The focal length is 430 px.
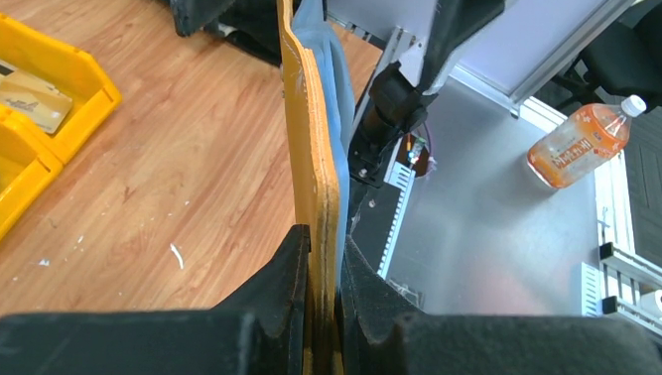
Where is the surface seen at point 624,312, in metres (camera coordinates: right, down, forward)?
(0.472, 0.200, 0.686)

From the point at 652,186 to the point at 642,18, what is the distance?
919mm

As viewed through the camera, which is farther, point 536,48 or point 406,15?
point 406,15

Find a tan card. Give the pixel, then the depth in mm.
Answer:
(13,92), 518 mm

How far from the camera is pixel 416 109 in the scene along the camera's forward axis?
591 mm

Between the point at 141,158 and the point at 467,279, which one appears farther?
the point at 467,279

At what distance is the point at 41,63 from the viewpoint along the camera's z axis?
1.725 ft

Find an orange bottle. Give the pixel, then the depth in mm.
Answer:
[579, 147], 721 mm

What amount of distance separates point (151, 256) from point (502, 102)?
738 mm

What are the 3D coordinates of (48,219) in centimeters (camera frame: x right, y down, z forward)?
(-31.8, 3.6, 47.4)

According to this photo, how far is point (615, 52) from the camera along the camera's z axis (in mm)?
2079

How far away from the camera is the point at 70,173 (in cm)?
50.9

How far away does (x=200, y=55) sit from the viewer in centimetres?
66.9

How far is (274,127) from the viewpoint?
0.651 m

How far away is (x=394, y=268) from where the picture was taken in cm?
60.2

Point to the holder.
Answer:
(309,133)

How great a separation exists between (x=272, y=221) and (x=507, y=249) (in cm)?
39.0

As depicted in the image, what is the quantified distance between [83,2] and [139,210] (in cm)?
36.2

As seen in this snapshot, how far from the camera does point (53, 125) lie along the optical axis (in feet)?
1.686

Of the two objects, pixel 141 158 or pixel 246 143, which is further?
pixel 246 143
